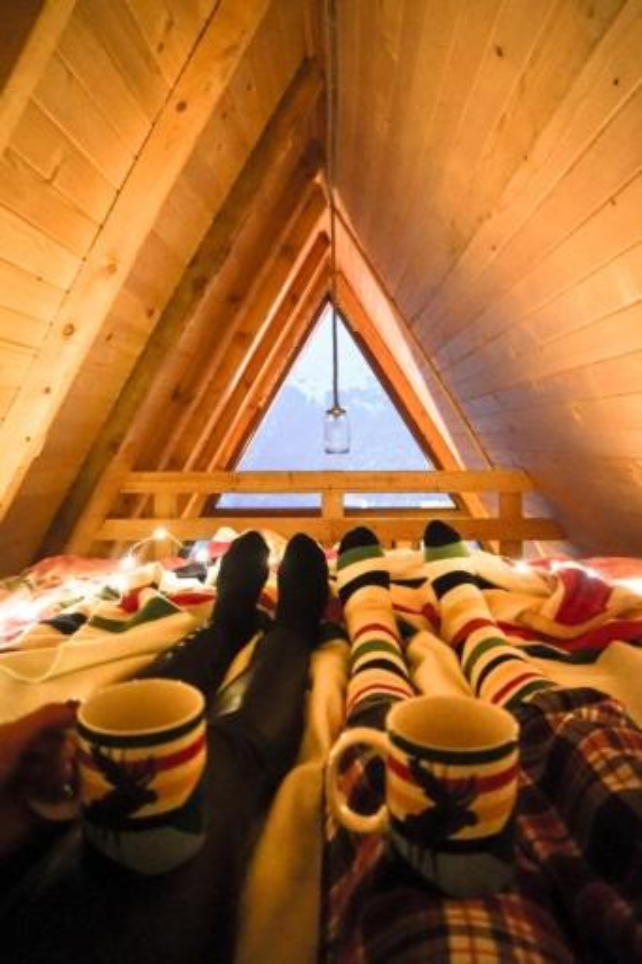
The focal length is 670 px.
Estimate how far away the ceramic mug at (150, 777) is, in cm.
46.3
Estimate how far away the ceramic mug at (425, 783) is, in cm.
44.4
